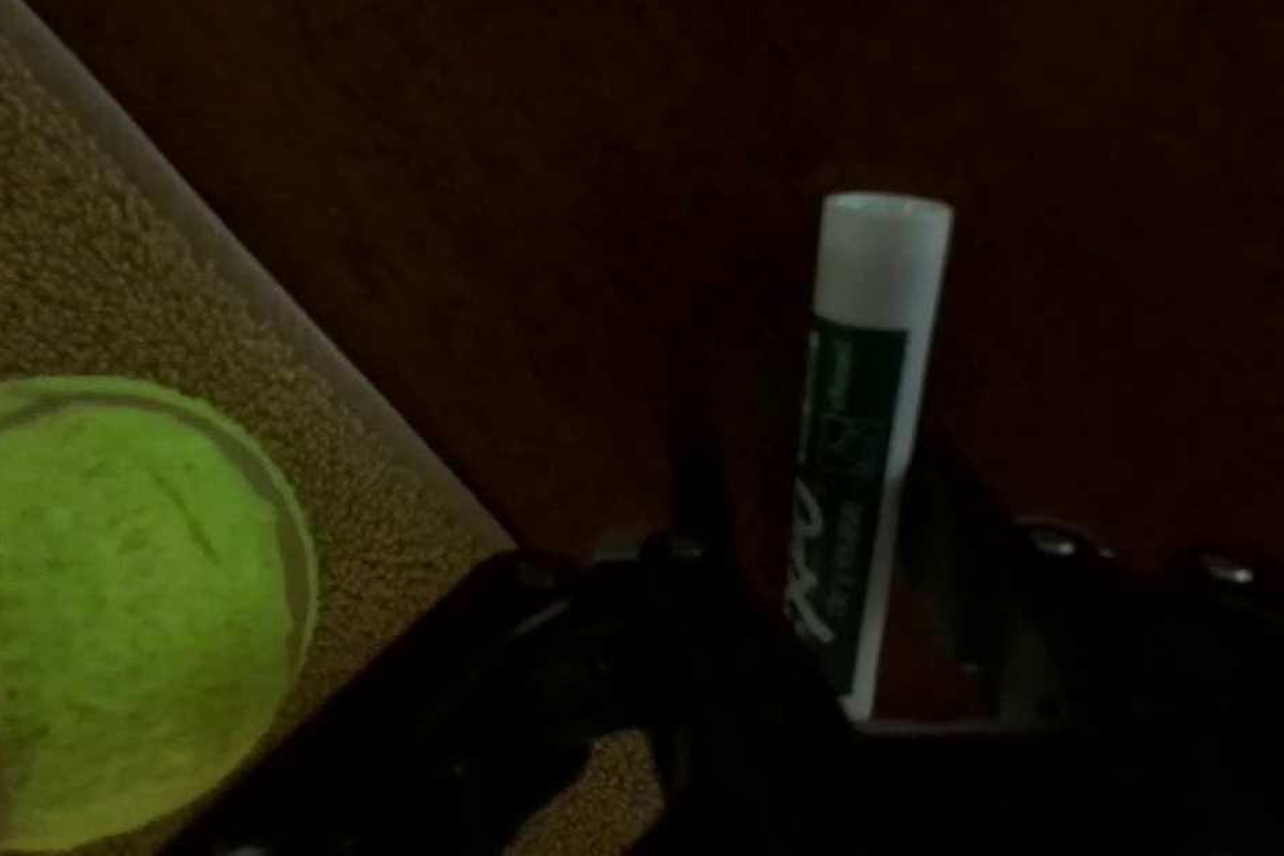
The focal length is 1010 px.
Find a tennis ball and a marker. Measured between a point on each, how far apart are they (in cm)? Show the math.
Tennis ball: at (57, 603), depth ≈ 11.7 cm
Marker: at (884, 230), depth ≈ 15.0 cm
Gap across the image ≈ 11.4 cm
Depth gap = 15.0 - 11.7 = 3.3 cm
Distance = sqrt(gap across the image^2 + depth gap^2) = sqrt(11.4^2 + 3.3^2) = 11.9 cm
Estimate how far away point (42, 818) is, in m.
0.121
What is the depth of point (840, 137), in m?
0.154
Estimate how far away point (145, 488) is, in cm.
12.7
